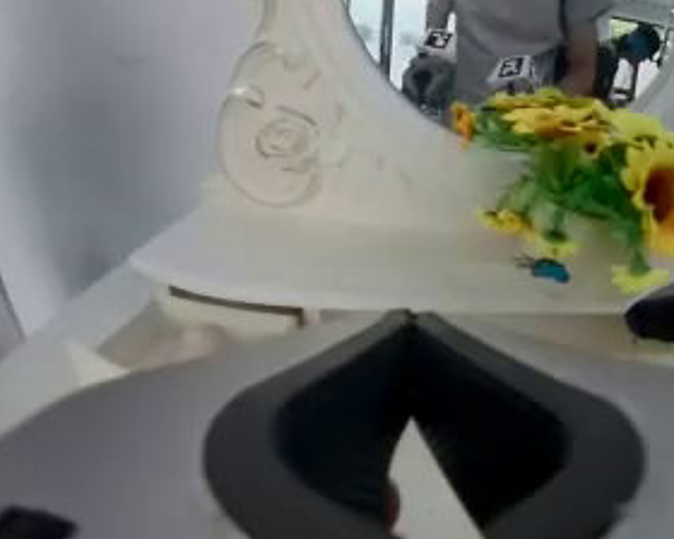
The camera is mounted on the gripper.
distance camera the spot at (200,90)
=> about 43.5 cm
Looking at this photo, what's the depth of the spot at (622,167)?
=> about 19.1 cm
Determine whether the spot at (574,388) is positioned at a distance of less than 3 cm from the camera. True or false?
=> false
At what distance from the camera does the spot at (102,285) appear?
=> about 44.5 cm
